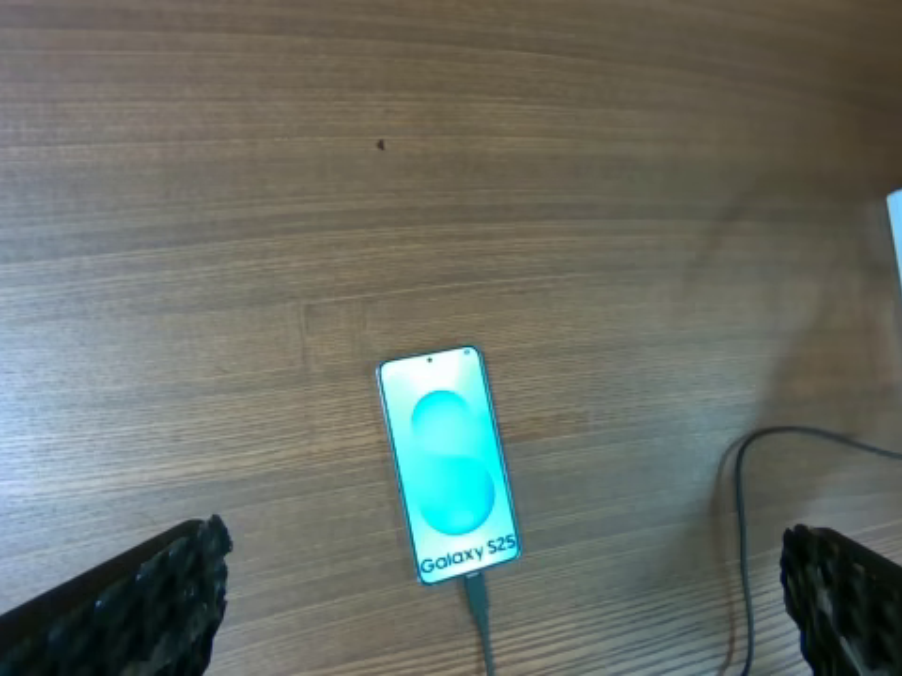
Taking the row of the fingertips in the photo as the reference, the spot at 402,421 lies above it.
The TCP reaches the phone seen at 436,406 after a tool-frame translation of 2.1 inches to the left, 5.6 inches down and 10.6 inches forward.
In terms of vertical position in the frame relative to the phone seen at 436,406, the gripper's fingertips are further down.
